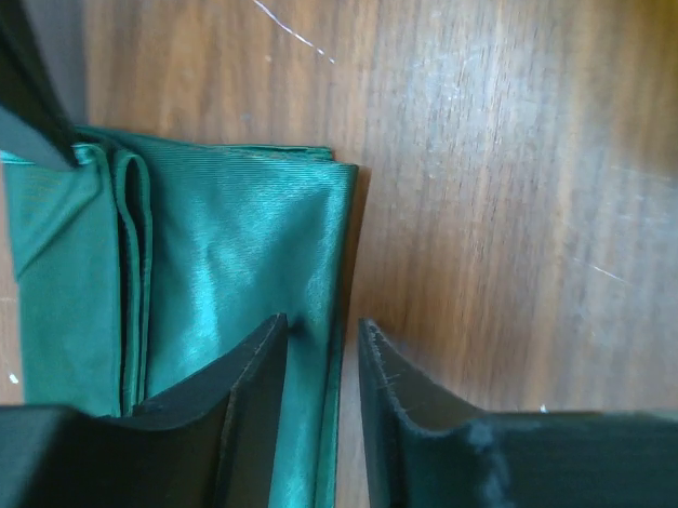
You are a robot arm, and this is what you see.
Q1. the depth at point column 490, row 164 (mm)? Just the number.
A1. 132

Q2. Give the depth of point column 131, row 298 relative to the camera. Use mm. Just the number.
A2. 184

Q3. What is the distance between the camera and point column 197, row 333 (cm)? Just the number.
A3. 18.1

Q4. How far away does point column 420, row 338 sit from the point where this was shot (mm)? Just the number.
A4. 151

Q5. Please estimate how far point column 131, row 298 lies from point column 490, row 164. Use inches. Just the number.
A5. 6.1

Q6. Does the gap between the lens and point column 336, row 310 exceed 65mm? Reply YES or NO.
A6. YES.

